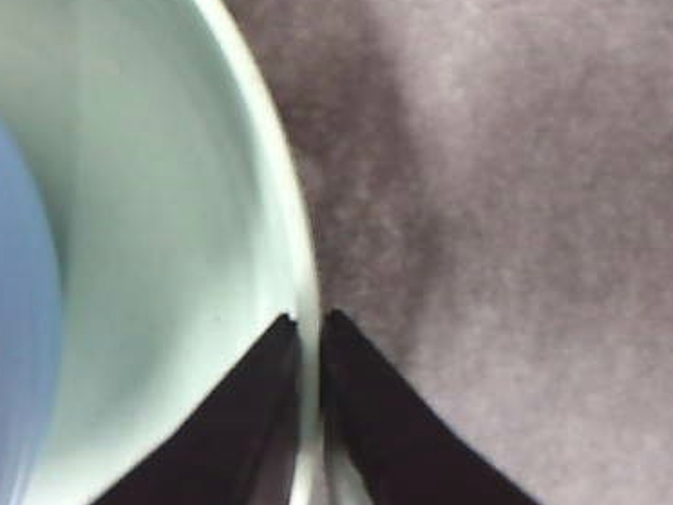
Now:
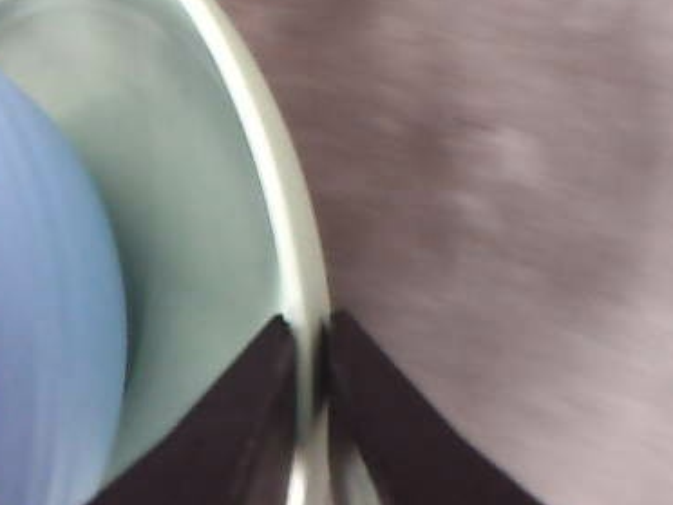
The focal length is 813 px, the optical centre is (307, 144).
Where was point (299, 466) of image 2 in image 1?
moved
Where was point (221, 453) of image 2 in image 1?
on the gripper
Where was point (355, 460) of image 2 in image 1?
on the gripper
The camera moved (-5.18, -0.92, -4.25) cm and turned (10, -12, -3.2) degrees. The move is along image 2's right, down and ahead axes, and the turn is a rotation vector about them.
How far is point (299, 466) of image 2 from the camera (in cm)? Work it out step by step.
In image 1: it moved, so can't triangulate
Depth ≈ 11.2 cm
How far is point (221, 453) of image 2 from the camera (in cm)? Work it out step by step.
In image 1: it moves with the camera, so can't triangulate
Depth ≈ 8.2 cm
